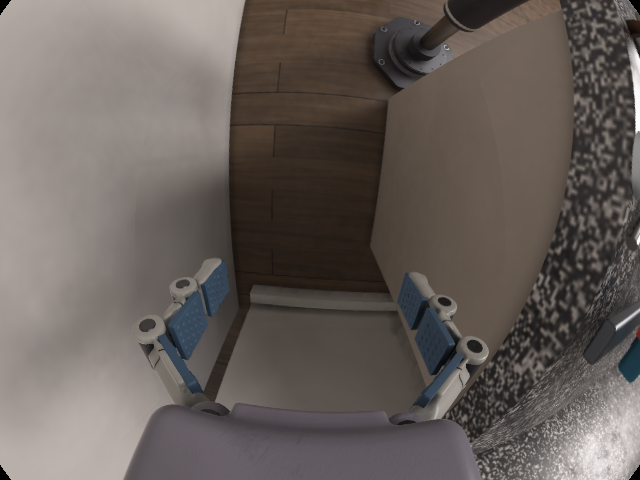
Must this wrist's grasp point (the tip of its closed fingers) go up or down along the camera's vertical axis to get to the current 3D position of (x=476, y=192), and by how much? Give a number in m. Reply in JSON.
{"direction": "up", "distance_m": 0.101}

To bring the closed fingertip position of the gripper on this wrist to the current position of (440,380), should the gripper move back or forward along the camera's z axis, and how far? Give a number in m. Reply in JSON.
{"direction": "back", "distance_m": 0.074}

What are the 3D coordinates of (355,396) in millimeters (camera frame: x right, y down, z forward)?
(123, 544, 689)

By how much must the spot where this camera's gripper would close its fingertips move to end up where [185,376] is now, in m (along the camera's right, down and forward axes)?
(-0.040, 0.018, -0.080)

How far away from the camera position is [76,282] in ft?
0.786

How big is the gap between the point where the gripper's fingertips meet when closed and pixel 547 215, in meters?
0.261

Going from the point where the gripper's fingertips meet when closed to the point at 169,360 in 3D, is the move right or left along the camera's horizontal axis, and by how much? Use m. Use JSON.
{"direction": "left", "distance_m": 0.048}

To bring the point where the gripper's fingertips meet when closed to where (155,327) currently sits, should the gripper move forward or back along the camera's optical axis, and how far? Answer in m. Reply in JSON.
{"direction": "back", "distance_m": 0.065}

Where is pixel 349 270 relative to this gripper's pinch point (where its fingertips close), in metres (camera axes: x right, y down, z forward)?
(0.146, 0.122, 0.992)

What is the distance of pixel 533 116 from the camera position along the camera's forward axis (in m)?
0.174

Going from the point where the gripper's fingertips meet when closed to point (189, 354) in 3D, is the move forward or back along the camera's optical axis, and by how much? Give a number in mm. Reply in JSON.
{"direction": "back", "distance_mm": 52}

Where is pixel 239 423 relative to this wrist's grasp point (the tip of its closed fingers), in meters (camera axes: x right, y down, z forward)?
(-0.014, 0.015, -0.100)

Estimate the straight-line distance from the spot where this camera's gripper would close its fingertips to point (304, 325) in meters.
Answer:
0.958

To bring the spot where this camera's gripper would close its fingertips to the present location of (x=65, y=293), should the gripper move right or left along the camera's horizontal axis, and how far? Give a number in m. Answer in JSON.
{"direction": "left", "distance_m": 0.407}

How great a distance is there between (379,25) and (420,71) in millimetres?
301

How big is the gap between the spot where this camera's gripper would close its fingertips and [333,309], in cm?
106.0

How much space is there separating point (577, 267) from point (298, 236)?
100.3 centimetres

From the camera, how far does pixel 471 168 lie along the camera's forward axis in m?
0.327

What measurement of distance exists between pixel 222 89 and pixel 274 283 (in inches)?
36.27

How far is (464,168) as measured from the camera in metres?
0.348
